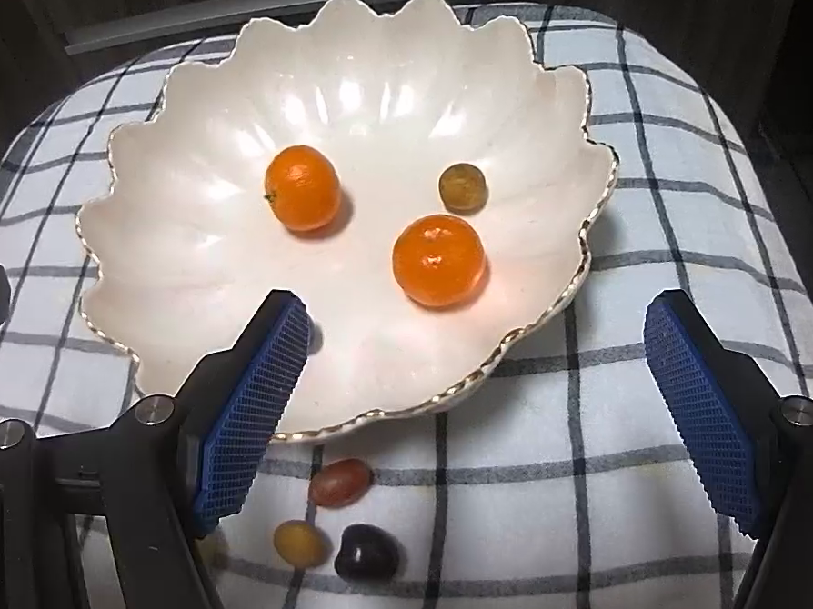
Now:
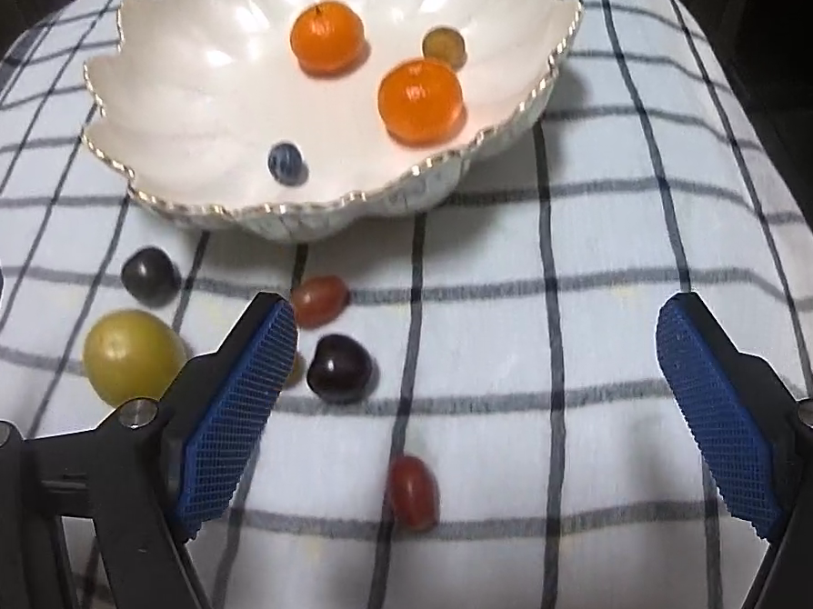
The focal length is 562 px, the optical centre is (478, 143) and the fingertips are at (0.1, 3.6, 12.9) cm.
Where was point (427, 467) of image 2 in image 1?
out of view
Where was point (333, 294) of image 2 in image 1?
[355, 478]
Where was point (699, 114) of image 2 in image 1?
[739, 254]
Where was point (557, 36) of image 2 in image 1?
[588, 198]
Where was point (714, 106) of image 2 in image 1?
[753, 239]
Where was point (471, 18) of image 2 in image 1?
[491, 145]
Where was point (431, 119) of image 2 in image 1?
[451, 288]
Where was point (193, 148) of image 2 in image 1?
[196, 303]
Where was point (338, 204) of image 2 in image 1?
[355, 422]
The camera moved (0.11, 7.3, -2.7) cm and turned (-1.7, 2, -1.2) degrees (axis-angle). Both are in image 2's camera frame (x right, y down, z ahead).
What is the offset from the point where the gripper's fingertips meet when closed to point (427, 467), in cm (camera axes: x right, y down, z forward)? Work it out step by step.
Match in image 1: out of view, so can't triangulate
Depth by eye ≈ 19.3 cm
Right of the camera ≈ -2.0 cm
Down from the camera ≈ 12.6 cm
From the fingertips = (right, down, depth) − fingertips = (-2.0, 12.6, 19.3) − (0.1, 3.6, 12.9) = (-2.1, 9.0, 6.4) cm
Between the fingers? no
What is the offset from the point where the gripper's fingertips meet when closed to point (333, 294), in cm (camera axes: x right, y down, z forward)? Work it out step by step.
Match in image 1: (355, 478)
Lens distortion: too large to triangulate
Depth by eye ≈ 23.8 cm
Right of the camera ≈ -6.5 cm
Down from the camera ≈ 6.7 cm
From the fingertips = (right, down, depth) − fingertips = (-6.5, 6.7, 23.8) − (0.1, 3.6, 12.9) = (-6.6, 3.1, 10.9) cm
Between the fingers? no
